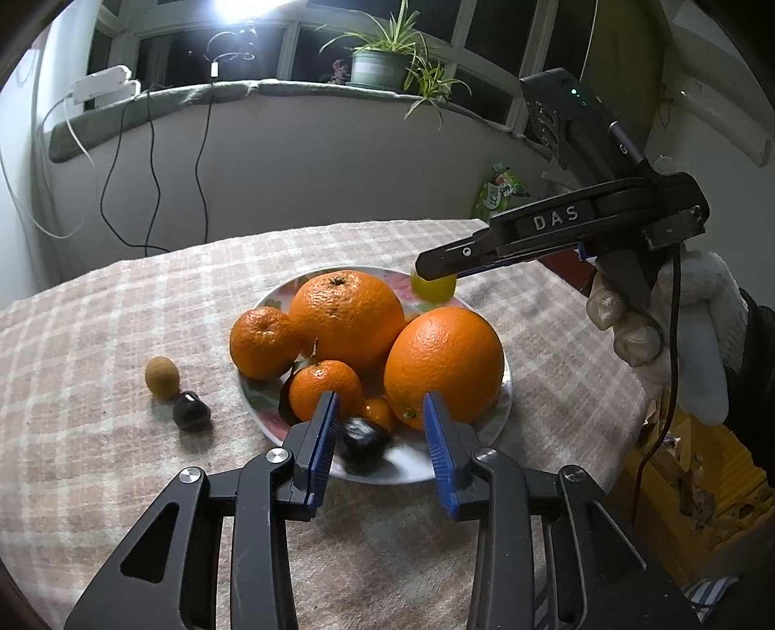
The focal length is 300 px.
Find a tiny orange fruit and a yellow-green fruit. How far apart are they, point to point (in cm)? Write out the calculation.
Tiny orange fruit: at (380, 410), depth ≈ 15.4 cm
Yellow-green fruit: at (433, 289), depth ≈ 19.0 cm
Difference in the image plane ≈ 7.6 cm
Depth difference = 19.0 - 15.4 = 3.6 cm
Total distance = √(difference in the image plane² + depth difference²) = √(7.6² + 3.6²) = 8.4 cm
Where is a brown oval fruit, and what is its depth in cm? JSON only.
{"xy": [162, 378], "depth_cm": 14.8}
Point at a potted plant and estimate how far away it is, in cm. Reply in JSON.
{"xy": [380, 67], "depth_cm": 50.3}
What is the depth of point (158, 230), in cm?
44.1
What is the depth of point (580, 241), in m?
0.11
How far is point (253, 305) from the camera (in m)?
0.24
